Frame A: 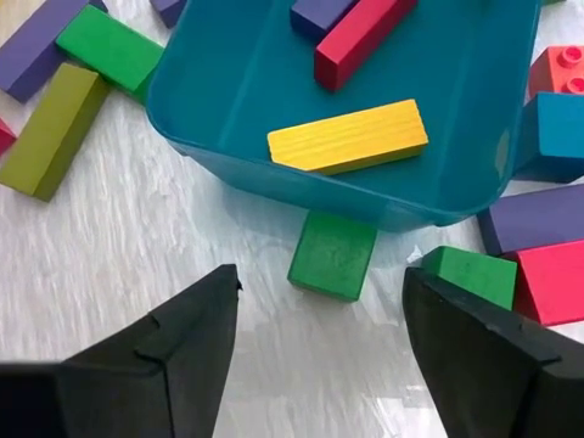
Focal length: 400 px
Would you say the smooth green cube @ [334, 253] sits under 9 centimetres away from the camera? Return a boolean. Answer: False
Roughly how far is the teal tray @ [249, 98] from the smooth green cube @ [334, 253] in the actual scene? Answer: 10.0 centimetres.
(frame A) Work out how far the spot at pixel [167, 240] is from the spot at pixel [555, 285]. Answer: 17.0 centimetres.
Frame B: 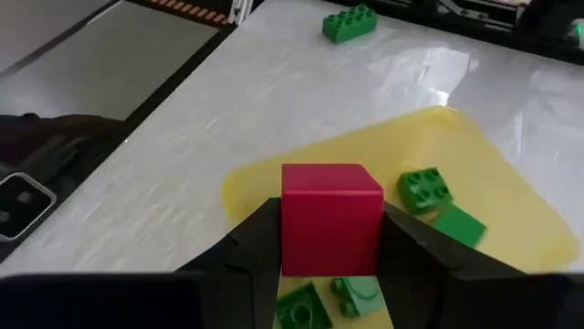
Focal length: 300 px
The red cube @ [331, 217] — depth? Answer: 9.0 centimetres.
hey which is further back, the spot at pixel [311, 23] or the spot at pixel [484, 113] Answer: The spot at pixel [311, 23].
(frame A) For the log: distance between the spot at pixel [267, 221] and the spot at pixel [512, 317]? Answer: 13.4 centimetres.
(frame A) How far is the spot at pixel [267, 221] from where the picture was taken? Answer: 19.6 centimetres.
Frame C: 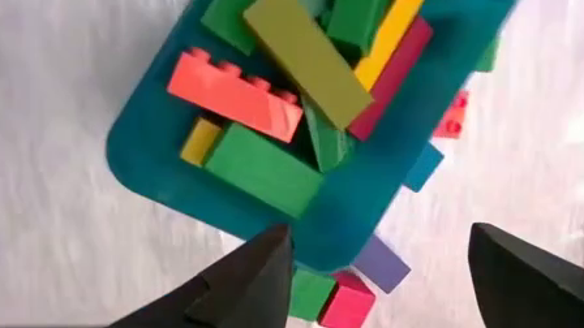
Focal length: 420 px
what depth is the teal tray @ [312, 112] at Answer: 21.8 centimetres.
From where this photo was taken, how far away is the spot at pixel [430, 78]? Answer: 22.1 centimetres.
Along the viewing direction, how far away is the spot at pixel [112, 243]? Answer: 24.6 centimetres.
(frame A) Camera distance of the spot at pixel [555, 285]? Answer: 15.4 centimetres.
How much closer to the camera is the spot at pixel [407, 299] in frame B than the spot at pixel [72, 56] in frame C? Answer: 14.4 centimetres.
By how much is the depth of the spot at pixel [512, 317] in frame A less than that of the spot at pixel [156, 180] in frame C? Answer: 12.2 centimetres.
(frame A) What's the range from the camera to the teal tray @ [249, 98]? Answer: 21.2 centimetres.
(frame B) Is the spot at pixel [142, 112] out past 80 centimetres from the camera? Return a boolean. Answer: False
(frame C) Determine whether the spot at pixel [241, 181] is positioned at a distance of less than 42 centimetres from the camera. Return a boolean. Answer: True
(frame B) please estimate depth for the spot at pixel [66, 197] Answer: 25.9 centimetres.
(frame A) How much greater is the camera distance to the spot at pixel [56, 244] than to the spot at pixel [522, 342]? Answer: 13.4 centimetres.
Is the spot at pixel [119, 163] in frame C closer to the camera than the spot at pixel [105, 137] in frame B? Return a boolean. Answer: True
